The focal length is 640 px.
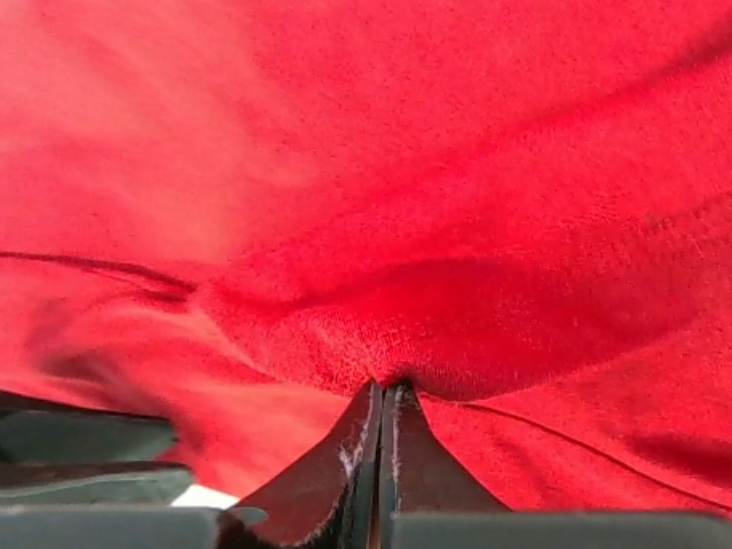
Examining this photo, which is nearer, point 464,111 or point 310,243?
point 464,111

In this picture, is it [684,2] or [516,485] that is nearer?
[684,2]

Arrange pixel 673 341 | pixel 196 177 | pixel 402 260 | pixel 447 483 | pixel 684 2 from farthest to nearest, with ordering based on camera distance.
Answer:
1. pixel 196 177
2. pixel 402 260
3. pixel 673 341
4. pixel 684 2
5. pixel 447 483

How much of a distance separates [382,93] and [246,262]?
0.076 metres

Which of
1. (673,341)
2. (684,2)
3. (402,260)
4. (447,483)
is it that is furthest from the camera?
(402,260)

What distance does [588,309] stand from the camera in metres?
0.149

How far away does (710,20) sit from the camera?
0.118 meters

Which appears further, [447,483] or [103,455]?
[103,455]

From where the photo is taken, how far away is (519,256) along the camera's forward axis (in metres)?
0.156

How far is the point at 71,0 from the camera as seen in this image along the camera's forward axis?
194 mm

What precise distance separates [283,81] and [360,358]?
0.077 metres

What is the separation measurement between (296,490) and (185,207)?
15.2cm

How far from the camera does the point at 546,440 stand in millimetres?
179

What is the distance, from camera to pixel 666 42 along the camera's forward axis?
0.124m

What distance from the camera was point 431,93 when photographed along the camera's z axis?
0.155m

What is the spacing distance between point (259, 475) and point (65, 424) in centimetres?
8.3

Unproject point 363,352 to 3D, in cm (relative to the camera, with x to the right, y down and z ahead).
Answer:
(-0.1, 2.1, 17.0)

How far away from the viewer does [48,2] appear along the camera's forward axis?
7.86 inches

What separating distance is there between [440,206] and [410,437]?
0.074 m

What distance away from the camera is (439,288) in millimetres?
166

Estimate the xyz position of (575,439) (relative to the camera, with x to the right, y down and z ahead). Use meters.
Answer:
(0.059, 0.046, 0.173)

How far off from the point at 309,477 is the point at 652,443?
0.367 feet

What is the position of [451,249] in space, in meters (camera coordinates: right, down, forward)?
(0.023, -0.006, 0.166)
